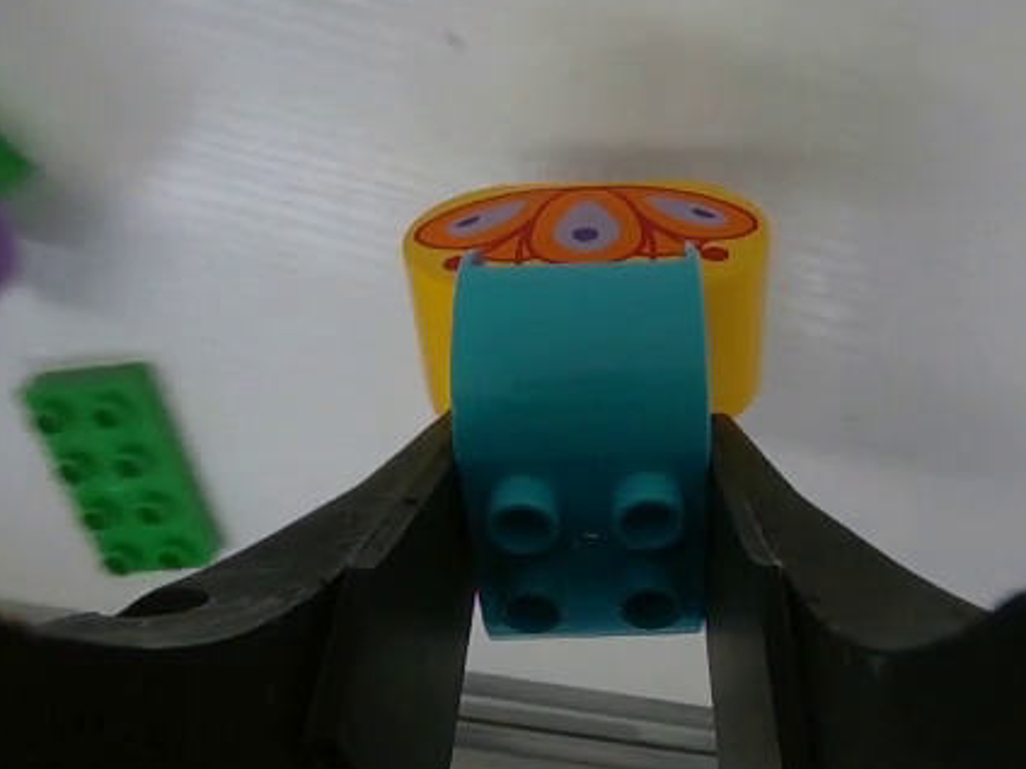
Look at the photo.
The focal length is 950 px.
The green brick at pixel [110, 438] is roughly 33 millimetres across.
